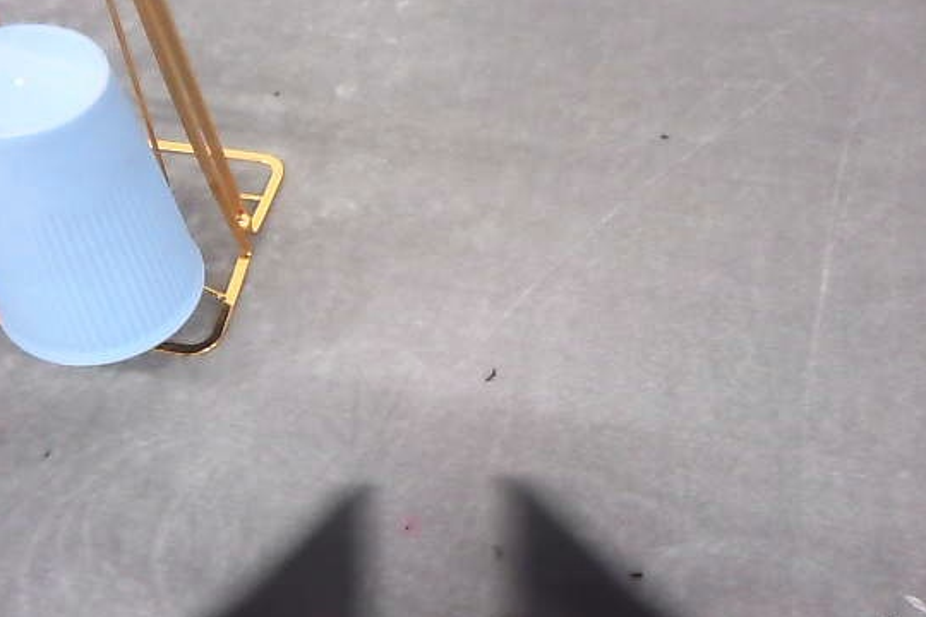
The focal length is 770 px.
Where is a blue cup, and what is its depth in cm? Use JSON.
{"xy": [91, 264], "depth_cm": 27.3}
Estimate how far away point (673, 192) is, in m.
0.409
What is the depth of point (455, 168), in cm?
42.3
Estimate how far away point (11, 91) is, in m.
0.242
